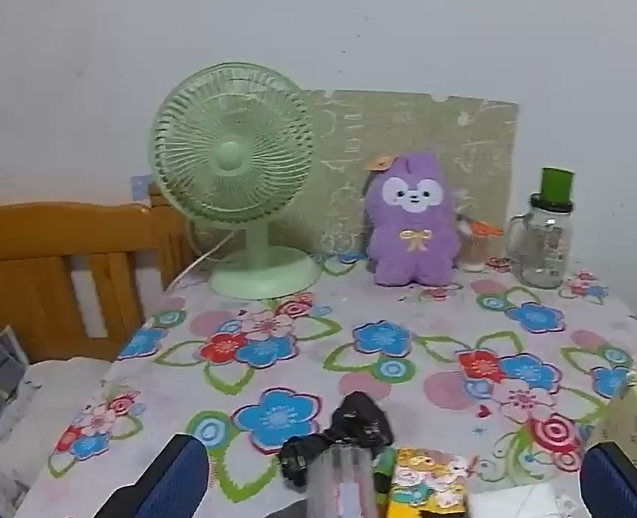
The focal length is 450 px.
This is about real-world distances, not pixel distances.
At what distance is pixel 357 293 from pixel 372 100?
32.9 cm

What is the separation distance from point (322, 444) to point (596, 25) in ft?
2.672

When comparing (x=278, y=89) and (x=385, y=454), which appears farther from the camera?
(x=278, y=89)

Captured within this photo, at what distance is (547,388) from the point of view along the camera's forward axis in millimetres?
420

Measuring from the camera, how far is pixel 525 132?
2.339ft

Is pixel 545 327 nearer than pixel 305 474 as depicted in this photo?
No

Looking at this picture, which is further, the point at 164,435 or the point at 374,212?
the point at 374,212

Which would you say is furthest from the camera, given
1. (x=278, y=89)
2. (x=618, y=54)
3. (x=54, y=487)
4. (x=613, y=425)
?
(x=618, y=54)

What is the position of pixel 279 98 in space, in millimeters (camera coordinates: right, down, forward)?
(-52, -196, 525)

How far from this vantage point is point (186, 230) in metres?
0.787

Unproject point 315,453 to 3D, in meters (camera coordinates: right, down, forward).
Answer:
(-0.005, 0.146, 0.318)

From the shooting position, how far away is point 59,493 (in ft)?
1.007

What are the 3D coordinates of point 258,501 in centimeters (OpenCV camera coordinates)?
(-5.3, 18.6, 31.2)

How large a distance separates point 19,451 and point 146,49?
672mm

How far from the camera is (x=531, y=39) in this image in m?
0.652

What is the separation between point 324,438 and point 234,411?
0.117 metres

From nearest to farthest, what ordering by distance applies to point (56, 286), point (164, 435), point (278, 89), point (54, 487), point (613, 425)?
point (613, 425) < point (54, 487) < point (164, 435) < point (278, 89) < point (56, 286)

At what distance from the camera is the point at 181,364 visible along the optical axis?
496mm

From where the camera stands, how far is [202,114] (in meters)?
0.523

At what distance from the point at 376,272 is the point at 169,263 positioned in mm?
390

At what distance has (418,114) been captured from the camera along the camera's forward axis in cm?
72.5

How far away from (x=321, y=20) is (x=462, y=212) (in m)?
0.423

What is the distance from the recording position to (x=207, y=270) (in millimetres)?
761
